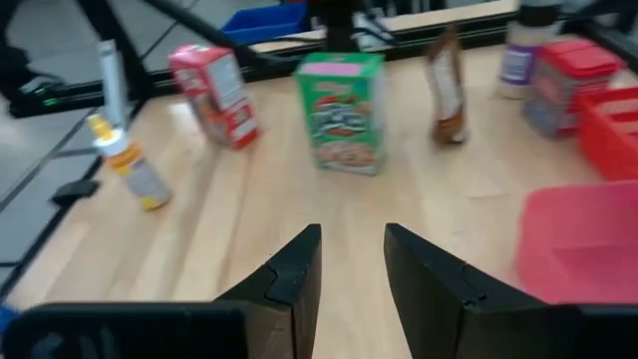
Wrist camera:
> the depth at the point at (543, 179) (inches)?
About 12.4 inches.
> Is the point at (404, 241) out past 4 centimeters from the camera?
Yes.
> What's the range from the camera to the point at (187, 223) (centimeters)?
About 35.3 centimeters.
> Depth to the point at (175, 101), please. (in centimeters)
About 56.6 centimeters.
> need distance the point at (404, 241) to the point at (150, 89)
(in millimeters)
About 618 millimeters.
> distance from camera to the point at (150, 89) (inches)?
About 22.7 inches.
